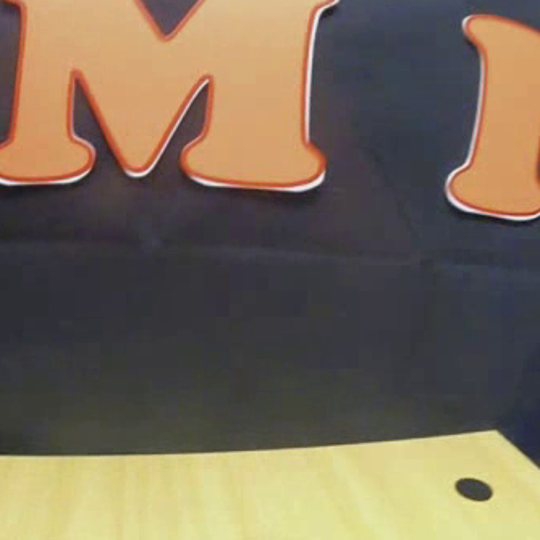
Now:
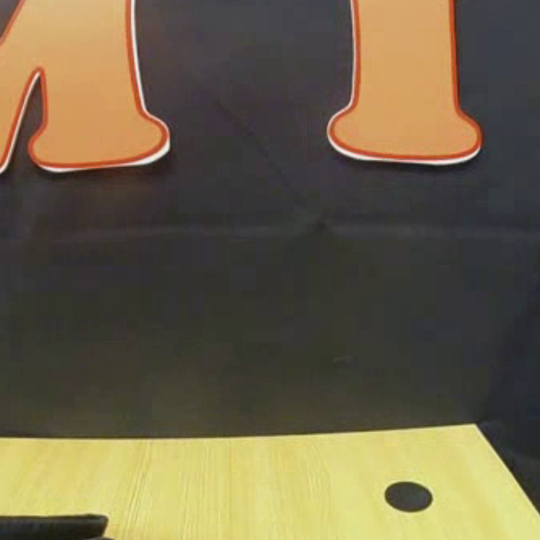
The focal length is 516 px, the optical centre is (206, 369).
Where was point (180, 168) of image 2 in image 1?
[322, 198]
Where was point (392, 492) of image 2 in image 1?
[459, 487]
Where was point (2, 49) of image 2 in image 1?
[169, 46]
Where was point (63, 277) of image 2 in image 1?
[185, 289]
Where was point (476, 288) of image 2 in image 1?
[520, 319]
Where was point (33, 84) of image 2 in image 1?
[198, 91]
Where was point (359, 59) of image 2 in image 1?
[480, 126]
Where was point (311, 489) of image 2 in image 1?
[397, 488]
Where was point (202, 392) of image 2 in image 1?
[293, 404]
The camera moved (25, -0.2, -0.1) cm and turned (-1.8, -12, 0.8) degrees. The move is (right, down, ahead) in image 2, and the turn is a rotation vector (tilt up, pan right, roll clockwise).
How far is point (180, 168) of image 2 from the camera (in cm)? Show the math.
Match in image 1: (322, 198)
Lens distortion: too large to triangulate
Depth by eye ≈ 46.7 cm
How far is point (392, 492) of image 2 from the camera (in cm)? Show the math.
Match in image 1: (459, 487)
Lens distortion: too large to triangulate
Depth by eye ≈ 52.8 cm
